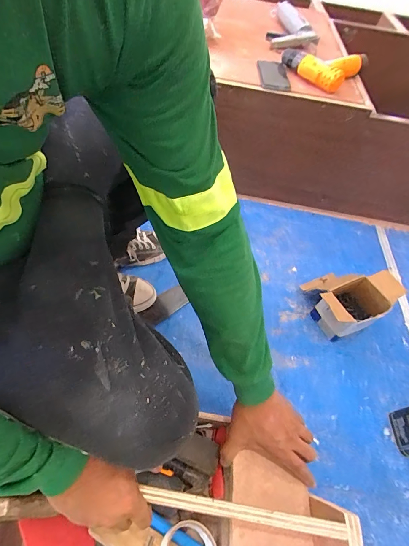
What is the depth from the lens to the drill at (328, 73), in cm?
84.4
